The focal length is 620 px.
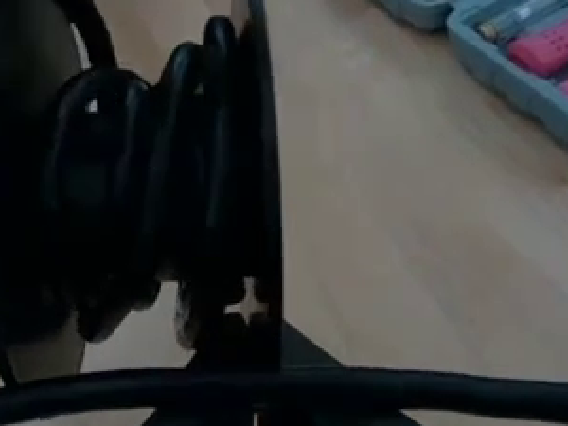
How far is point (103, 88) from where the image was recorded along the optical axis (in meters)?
0.112

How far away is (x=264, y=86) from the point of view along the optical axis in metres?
0.096

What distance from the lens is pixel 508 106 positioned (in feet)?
1.107

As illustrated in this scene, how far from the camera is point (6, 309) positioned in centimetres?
9.5

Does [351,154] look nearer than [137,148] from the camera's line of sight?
No

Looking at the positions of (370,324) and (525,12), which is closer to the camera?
(370,324)

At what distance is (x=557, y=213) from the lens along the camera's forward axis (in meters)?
0.295

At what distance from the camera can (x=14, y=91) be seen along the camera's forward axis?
10.2 cm

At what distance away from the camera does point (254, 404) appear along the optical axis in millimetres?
73

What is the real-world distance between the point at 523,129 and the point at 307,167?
0.353 feet

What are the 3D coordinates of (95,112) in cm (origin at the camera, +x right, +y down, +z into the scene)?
(-3.5, -1.9, 11.1)

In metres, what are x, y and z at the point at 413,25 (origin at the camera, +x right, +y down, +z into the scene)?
(0.076, -0.112, 0.389)

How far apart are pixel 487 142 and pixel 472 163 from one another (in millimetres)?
16

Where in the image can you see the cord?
(135,159)

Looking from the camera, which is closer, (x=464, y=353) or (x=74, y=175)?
(x=74, y=175)

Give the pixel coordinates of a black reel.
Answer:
[237,120]

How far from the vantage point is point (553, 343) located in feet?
0.844

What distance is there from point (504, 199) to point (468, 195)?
0.051 ft

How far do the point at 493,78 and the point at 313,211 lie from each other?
0.115 meters
